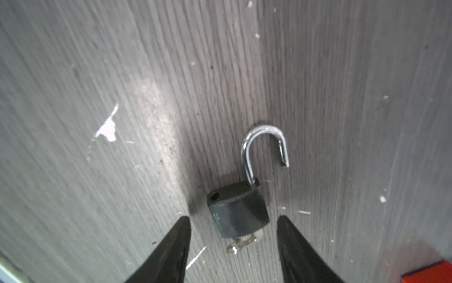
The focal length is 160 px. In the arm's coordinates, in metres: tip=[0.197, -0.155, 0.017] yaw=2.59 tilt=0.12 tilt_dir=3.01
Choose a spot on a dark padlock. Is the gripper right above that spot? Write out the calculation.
Dark padlock: pixel (239, 210)
Where the gripper would land: (230, 226)
Offset right in the image ≈ 0.005 m
Offset up in the image ≈ 0.013 m
Image right, in the arm's axes = (cos(yaw), sin(yaw)) = (cos(2.59), sin(2.59)) = (-0.852, 0.524)
Image up, in the arm's axes = (-sin(yaw), cos(yaw)) = (-0.524, -0.852)
Move = offset right × image right + offset up × image up = 0.005 × (-0.852, 0.524) + 0.013 × (-0.524, -0.852) = (-0.011, -0.008) m
Target = tip + move = (0.197, -0.155) + (-0.011, -0.008) = (0.186, -0.163) m
Distance to move = √((-0.011)² + (-0.008)²) = 0.014 m
Lined up (within 0.02 m)? 0.014 < 0.02, so yes
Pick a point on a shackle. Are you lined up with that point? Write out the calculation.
Shackle: pixel (263, 130)
Where the gripper would land: (230, 226)
Offset right in the image ≈ 0.019 m
Offset up in the image ≈ 0.053 m
Image right, in the arm's axes = (cos(yaw), sin(yaw)) = (cos(2.59), sin(2.59)) = (-0.852, 0.524)
Image up, in the arm's axes = (-sin(yaw), cos(yaw)) = (-0.524, -0.852)
Move = offset right × image right + offset up × image up = 0.019 × (-0.852, 0.524) + 0.053 × (-0.524, -0.852) = (-0.044, -0.035) m
Target = tip + move = (0.197, -0.155) + (-0.044, -0.035) = (0.153, -0.190) m
Distance to move = √((-0.044)² + (-0.035)²) = 0.056 m
Lined up (within 0.02 m)? 0.056 ≥ 0.02, so no
